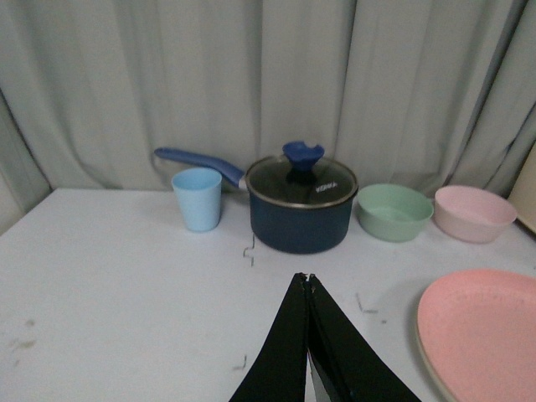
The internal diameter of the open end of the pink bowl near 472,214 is 110 mm.
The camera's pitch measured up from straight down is 58 deg.
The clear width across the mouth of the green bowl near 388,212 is 106 mm.
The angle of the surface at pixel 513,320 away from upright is 89 deg.
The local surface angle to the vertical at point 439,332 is 67 deg.
